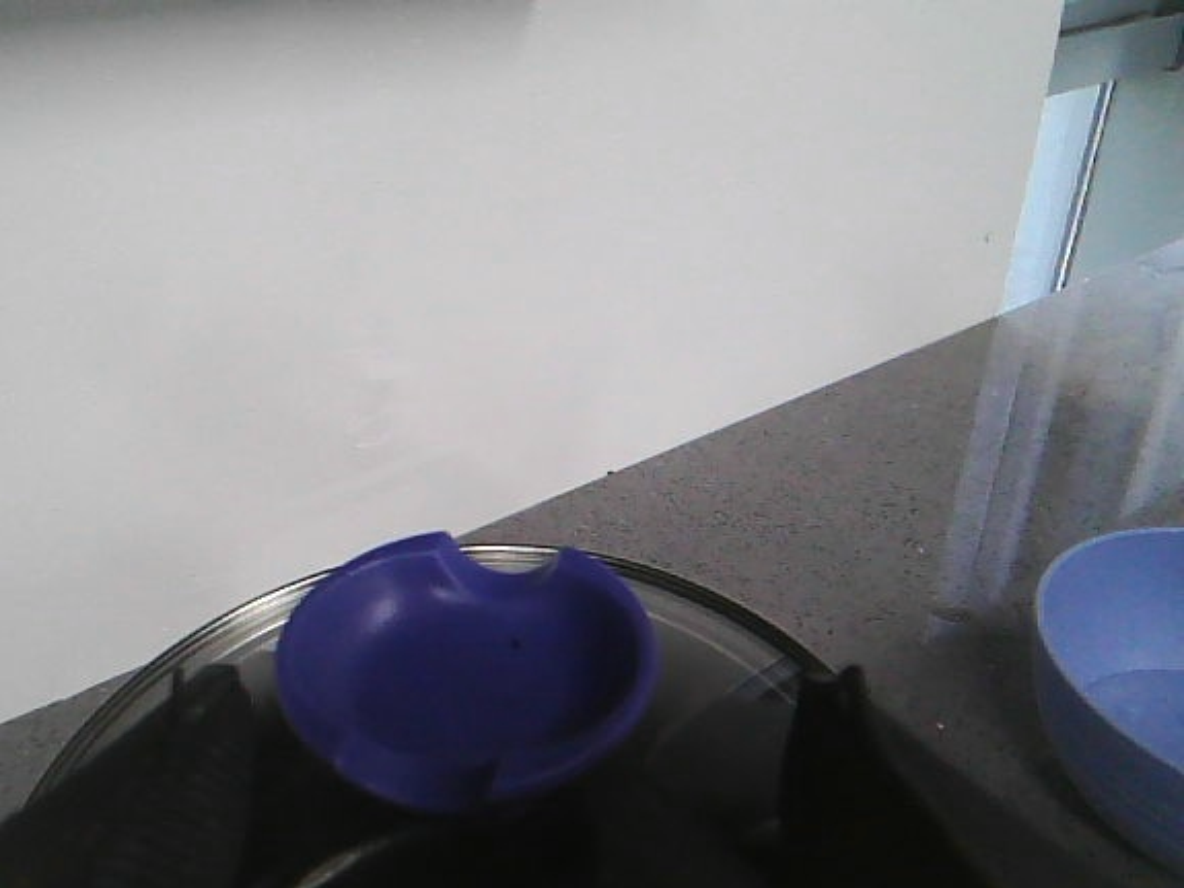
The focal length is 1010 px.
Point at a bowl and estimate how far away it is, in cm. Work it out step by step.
Position in the image: (1108, 670)
Opposite edges: (1109, 534), (1109, 821)
Size in the image = 821 - 534 = 287 px
Real size: about 10.6 cm
Distance = focal length * real size / size in the image = 1010 * 10.6 / 287 = 37.3 cm
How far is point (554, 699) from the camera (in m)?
0.163
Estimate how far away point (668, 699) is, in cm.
22.0
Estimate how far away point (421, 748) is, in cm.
15.4
